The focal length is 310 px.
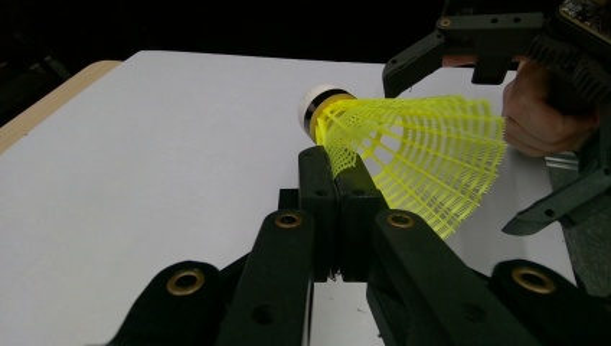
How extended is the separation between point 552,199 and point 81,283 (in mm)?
280

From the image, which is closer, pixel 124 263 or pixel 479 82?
pixel 479 82

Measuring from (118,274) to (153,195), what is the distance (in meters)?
0.07

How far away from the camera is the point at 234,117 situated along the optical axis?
0.33 meters

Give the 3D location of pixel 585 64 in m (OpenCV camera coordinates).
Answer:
(0.130, -0.051, 0.144)

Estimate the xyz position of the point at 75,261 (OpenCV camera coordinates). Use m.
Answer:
(-0.170, 0.066, 0.230)

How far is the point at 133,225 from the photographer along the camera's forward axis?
247 mm

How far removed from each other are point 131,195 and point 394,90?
0.752 ft

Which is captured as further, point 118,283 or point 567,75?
point 118,283

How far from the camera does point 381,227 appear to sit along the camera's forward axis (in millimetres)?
70

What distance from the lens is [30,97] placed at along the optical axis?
2.930 ft

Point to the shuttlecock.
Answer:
[411, 144]

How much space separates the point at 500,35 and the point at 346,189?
14.2 centimetres

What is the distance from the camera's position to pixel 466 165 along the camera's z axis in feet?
0.34

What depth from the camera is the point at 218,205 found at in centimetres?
25.3

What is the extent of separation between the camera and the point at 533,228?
12.3 cm

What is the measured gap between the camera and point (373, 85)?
34.3cm
